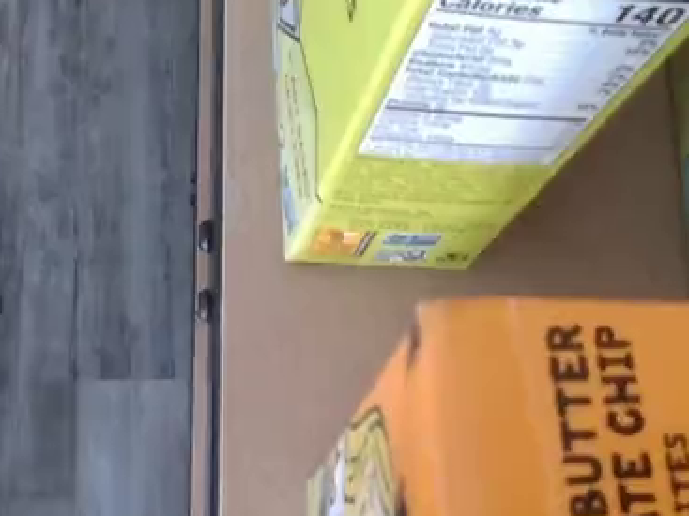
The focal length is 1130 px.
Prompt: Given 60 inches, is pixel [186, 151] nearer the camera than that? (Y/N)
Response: Y

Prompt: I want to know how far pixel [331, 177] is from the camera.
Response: It's roughly 23.8 centimeters from the lens.

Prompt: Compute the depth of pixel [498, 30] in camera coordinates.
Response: About 18.1 centimeters.

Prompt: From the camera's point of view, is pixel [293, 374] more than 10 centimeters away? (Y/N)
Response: Y

